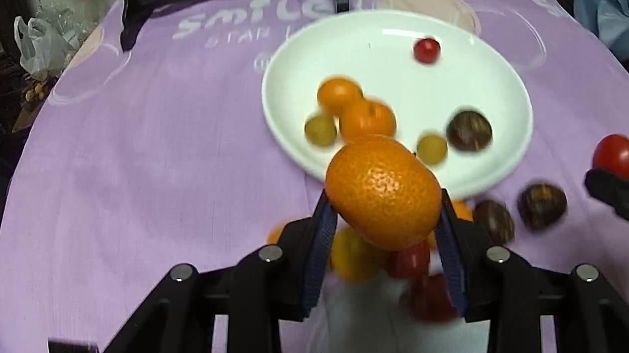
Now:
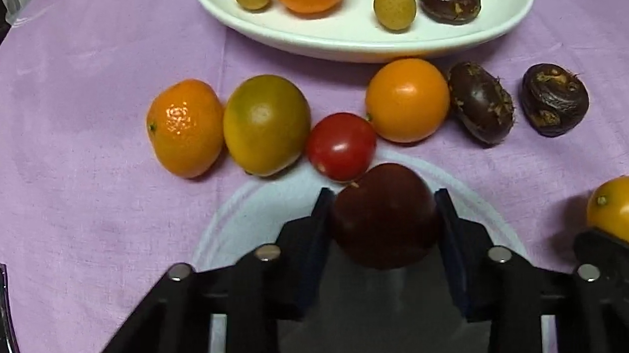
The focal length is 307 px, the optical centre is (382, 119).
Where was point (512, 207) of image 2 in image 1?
hidden
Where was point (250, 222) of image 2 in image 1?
[351, 310]
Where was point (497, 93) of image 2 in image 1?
[504, 220]
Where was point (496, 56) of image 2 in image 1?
hidden
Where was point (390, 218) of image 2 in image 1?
[447, 305]
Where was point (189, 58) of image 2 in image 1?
[274, 187]
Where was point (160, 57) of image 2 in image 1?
[245, 182]
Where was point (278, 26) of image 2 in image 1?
hidden
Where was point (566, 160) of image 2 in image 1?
[549, 248]
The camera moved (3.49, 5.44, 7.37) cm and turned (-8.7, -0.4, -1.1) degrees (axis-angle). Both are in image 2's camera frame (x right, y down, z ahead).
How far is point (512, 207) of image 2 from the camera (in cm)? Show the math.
Same point in image 1: hidden, so can't triangulate
Depth ≈ 13.3 cm
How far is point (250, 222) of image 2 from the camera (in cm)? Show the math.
Same point in image 1: (351, 310)
Lens distortion: too large to triangulate
Depth ≈ 11.7 cm
